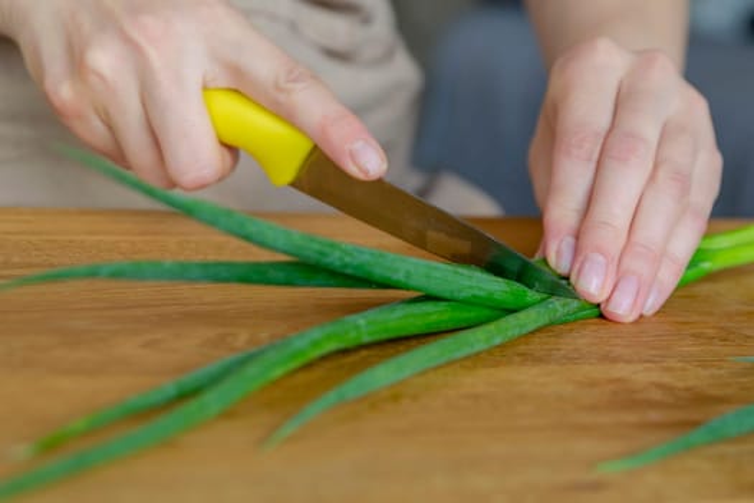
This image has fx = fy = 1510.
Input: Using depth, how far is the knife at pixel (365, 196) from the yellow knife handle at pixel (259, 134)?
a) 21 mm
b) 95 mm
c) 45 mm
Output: c
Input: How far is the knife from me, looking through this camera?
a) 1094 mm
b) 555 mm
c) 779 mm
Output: b
